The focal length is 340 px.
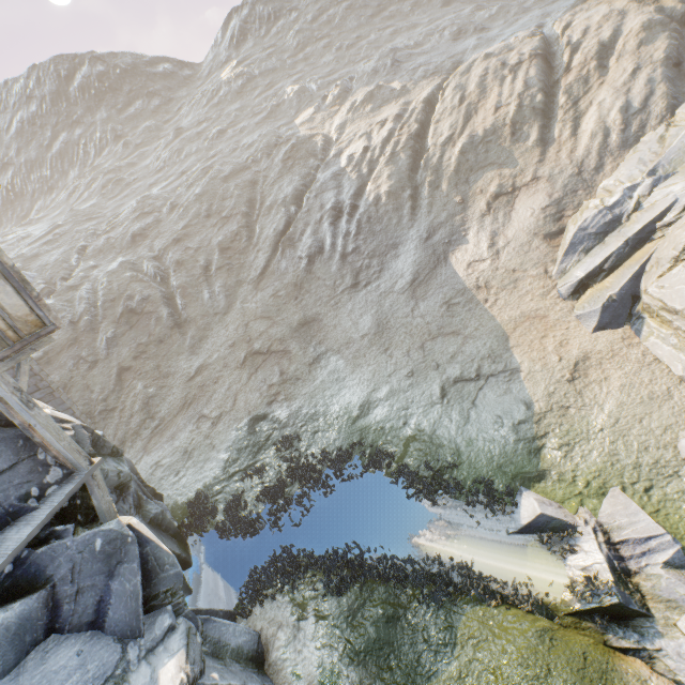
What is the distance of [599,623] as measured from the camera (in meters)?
7.60

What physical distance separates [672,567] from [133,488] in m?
16.4

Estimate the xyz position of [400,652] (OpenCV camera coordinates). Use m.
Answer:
(1.41, 7.46, 8.25)

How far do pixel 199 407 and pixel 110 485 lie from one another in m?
9.19

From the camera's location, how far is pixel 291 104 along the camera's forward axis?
167 feet

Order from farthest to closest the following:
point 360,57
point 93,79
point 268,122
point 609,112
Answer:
1. point 93,79
2. point 360,57
3. point 268,122
4. point 609,112

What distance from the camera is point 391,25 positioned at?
61125 millimetres

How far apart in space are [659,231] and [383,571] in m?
16.5

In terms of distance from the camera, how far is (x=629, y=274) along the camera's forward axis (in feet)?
45.0

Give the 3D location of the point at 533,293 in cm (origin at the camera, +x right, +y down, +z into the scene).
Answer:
(918, -234, 1645)

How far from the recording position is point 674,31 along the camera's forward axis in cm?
2042

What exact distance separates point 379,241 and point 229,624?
2213 cm

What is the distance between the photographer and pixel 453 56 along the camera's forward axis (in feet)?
129

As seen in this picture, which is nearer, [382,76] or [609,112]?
[609,112]

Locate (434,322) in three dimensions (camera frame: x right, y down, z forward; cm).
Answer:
(493, -107, 1844)

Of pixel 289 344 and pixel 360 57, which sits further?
pixel 360 57

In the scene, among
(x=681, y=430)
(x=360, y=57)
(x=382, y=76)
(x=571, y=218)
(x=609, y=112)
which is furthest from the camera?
(x=360, y=57)

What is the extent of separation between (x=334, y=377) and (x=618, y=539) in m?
13.0

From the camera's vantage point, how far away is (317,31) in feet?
225

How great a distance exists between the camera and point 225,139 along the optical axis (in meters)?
51.2

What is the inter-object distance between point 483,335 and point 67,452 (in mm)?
15789

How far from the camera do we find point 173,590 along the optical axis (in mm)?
8312

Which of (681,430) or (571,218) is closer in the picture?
(681,430)
